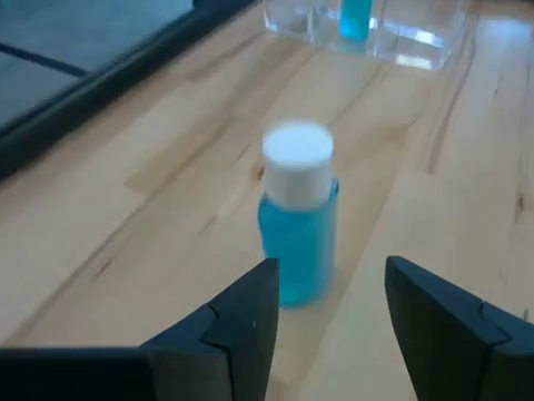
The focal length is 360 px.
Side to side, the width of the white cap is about 2.0 cm.
